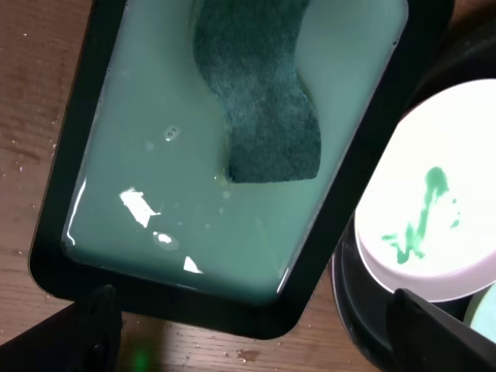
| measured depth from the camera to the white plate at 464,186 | 27.6 cm |
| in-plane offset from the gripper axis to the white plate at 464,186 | Right: 17.4 cm / down: 4.9 cm |
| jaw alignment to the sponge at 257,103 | Right: 0.2 cm / up: 2.7 cm |
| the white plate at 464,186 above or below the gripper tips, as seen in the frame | Above |
